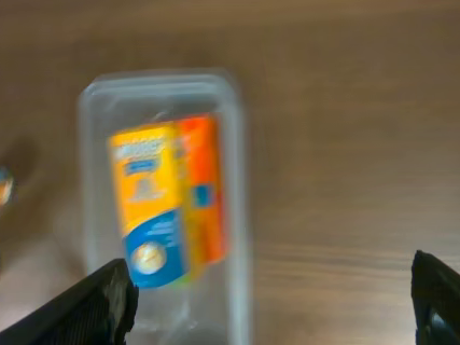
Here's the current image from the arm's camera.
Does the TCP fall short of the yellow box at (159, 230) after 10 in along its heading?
no
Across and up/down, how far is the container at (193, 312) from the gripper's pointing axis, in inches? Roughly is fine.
left 3 in; down 10 in
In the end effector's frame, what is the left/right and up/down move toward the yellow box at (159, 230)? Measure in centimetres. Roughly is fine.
left 9 cm; down 12 cm
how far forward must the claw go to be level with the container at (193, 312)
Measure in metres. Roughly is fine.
0.21 m
